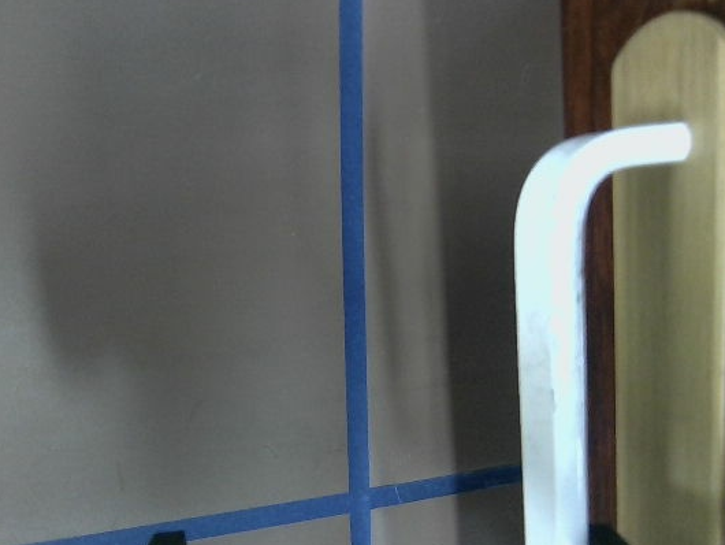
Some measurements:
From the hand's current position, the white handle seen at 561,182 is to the right.
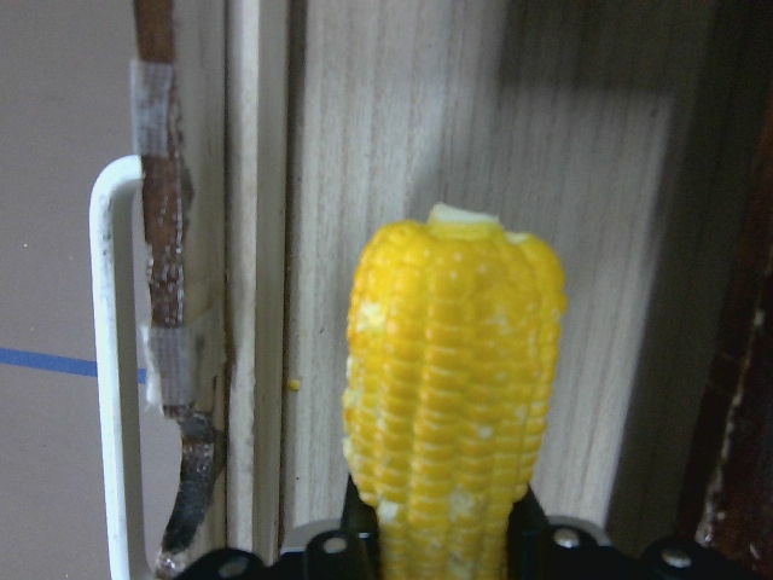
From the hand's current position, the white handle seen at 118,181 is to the left.
